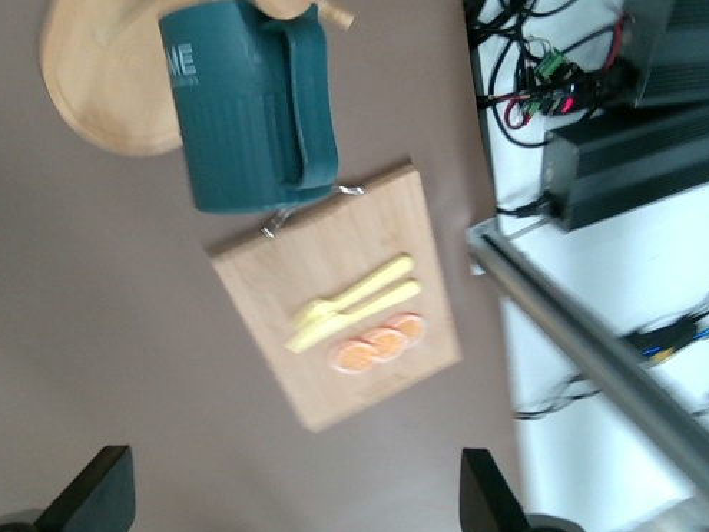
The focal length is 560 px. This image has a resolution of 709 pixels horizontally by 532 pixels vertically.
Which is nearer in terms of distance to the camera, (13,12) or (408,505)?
(13,12)

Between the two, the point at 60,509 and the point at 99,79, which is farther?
the point at 99,79

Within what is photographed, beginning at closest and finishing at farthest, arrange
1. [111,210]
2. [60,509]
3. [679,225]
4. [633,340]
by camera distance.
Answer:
1. [60,509]
2. [111,210]
3. [679,225]
4. [633,340]

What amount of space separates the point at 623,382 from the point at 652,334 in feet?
1.944

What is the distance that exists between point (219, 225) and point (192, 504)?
1.514 feet

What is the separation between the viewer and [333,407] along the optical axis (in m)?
0.766

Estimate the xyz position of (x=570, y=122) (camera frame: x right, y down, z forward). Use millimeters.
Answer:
(251, -167, 657)

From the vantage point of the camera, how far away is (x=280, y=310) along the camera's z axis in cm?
63.2

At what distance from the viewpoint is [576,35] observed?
600mm

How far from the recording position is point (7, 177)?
1.509 ft

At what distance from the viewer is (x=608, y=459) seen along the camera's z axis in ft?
3.996

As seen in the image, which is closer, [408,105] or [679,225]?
[408,105]

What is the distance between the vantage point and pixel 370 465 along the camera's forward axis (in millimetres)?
901

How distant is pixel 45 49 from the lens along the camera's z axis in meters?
0.412

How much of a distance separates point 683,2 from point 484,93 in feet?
0.674

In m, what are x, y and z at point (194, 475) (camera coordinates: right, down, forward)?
(-0.224, 0.291, 0.759)

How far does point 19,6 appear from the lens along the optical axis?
0.399 metres

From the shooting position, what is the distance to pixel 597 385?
49.6 centimetres

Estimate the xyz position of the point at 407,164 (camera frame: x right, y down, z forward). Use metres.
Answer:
(0.057, -0.110, 0.604)

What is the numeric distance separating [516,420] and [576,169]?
0.519m

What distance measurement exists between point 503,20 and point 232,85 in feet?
1.330

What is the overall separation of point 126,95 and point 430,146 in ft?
1.017

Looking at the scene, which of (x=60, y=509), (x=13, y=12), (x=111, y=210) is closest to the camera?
(x=60, y=509)
